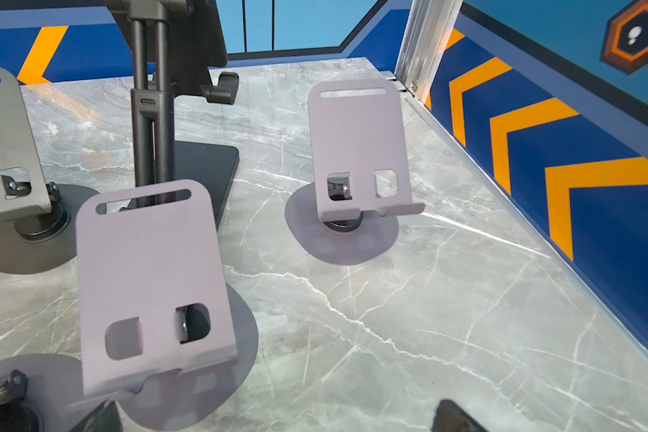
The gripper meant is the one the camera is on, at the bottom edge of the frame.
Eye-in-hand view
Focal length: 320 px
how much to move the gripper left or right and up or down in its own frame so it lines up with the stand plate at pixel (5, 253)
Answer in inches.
Left: 7.5 in; down: 0.8 in.

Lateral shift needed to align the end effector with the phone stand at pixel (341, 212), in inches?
Right: 1.5 in.

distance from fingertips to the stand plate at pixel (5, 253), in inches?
9.0 in.

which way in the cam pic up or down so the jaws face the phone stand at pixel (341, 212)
Up.

